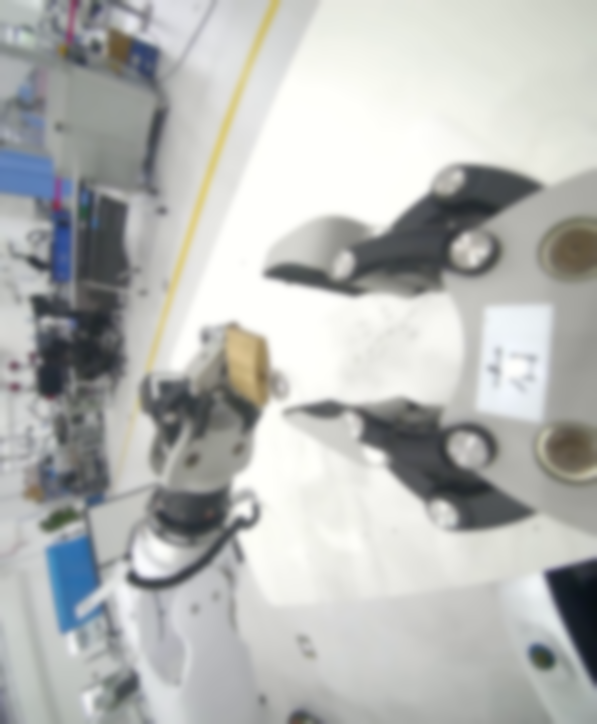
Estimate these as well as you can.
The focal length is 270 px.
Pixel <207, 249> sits 206.3 centimetres from the camera.
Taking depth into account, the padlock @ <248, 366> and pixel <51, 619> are 700.1 centimetres apart.
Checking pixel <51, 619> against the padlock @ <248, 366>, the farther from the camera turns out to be pixel <51, 619>.
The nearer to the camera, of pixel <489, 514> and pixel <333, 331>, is pixel <489, 514>.
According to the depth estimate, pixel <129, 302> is 384.8 centimetres from the camera.
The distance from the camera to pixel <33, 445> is 491.4 centimetres.
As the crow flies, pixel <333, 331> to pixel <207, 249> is 200.8 centimetres.
